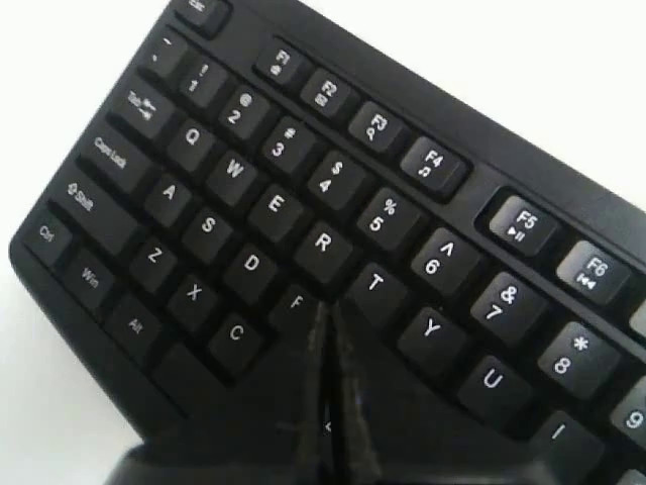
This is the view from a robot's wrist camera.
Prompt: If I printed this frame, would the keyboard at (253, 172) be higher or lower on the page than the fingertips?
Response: higher

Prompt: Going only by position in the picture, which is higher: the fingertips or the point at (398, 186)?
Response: the point at (398, 186)

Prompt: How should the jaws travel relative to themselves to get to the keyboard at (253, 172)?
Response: left 2.2 centimeters; up 3.4 centimeters; forward 5.0 centimeters

